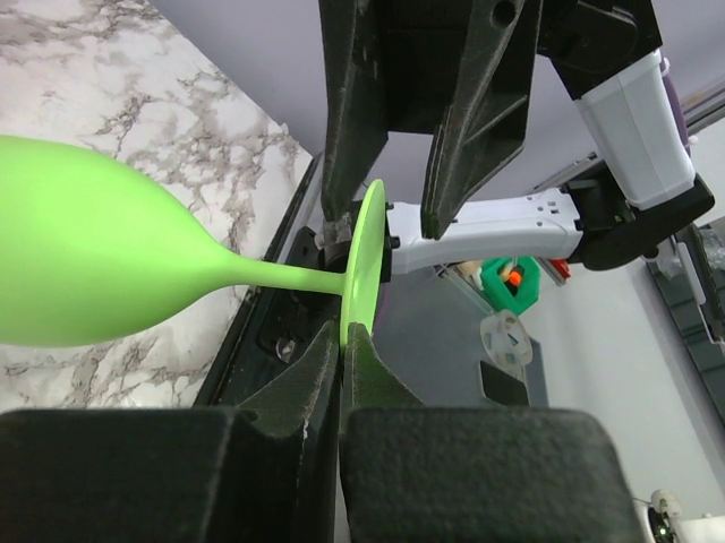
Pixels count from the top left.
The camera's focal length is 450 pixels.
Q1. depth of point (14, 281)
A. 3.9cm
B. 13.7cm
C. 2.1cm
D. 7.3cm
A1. B

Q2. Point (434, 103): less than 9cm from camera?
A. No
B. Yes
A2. A

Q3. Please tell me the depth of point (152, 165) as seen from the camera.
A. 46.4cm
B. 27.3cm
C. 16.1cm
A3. A

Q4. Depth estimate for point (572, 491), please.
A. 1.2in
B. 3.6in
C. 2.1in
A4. A

